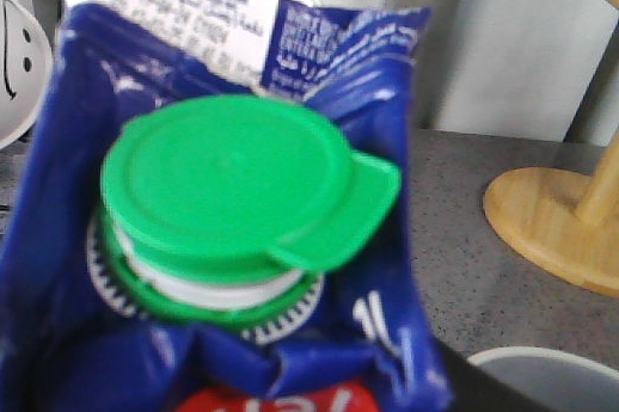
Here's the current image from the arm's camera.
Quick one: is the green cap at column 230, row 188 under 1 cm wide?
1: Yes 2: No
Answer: 2
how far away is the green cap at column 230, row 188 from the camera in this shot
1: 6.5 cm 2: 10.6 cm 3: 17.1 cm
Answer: 1
